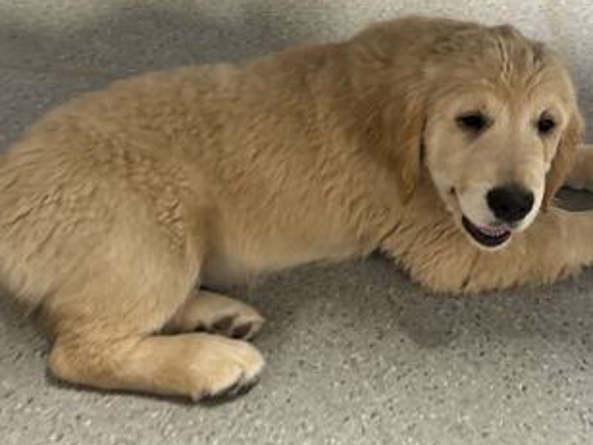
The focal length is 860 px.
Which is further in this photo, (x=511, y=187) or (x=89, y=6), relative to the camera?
(x=89, y=6)

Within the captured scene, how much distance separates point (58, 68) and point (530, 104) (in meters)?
0.81

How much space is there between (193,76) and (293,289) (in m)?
0.29

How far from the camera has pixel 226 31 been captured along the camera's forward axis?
1494 millimetres

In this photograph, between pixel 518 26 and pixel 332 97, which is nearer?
pixel 332 97

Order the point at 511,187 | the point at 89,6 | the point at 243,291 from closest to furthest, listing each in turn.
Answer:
the point at 511,187
the point at 243,291
the point at 89,6

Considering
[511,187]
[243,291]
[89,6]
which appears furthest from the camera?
[89,6]

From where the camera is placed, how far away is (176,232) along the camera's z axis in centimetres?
93

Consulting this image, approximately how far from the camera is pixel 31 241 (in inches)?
35.2

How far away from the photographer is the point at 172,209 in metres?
0.93

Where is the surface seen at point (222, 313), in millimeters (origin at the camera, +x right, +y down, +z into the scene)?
(-87, 106, 1011)

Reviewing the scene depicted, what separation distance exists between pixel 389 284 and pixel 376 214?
4.6 inches

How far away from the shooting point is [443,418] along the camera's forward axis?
0.94m

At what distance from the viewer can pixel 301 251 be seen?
1026 mm

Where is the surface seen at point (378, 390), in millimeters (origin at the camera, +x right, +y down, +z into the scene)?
(90, 186, 965)

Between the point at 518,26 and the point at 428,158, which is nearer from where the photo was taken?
the point at 428,158

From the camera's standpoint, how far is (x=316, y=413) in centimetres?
94

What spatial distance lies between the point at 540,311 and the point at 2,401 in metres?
0.63

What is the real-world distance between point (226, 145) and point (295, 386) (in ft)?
0.91

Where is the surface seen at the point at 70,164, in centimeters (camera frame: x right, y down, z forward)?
(-24, -6, 91)

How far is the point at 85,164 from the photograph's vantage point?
0.91 m

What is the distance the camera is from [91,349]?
910mm

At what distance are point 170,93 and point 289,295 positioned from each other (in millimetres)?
288
